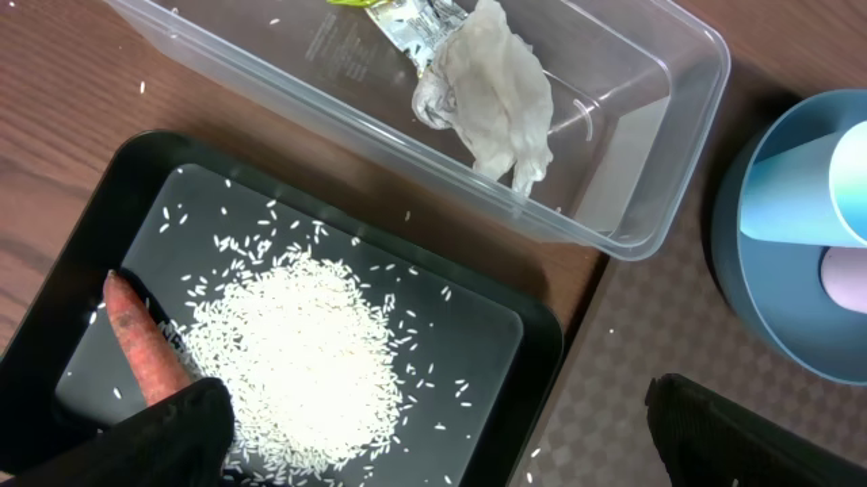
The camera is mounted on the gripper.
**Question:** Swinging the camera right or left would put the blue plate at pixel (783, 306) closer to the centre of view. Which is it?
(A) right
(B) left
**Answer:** A

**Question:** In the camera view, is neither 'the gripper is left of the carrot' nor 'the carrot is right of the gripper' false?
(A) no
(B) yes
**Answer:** A

